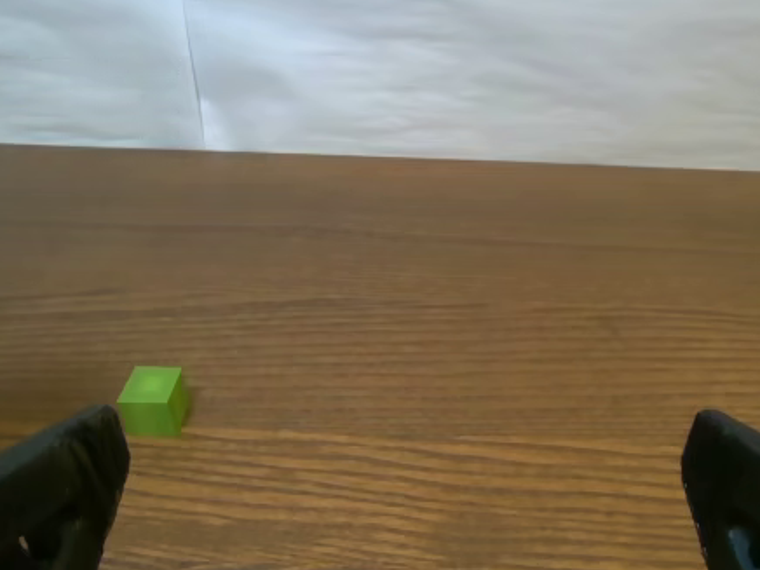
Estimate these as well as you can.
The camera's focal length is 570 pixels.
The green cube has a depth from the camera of 0.295 metres.
